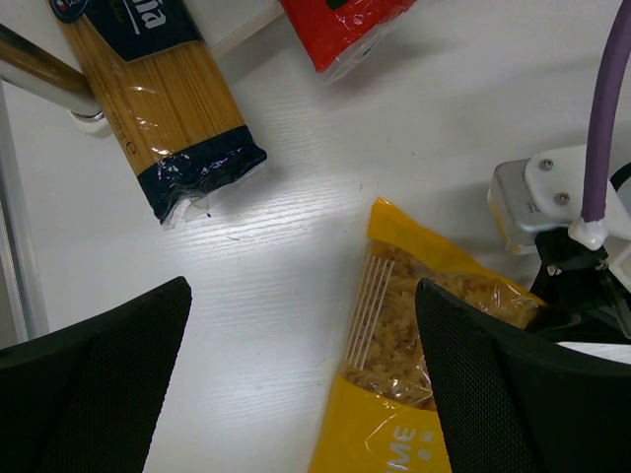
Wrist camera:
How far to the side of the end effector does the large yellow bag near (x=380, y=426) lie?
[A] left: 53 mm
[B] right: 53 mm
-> [B] right: 53 mm
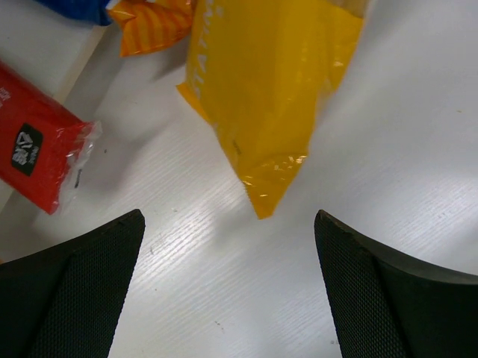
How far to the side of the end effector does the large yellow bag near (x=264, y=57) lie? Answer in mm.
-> right: 19 mm
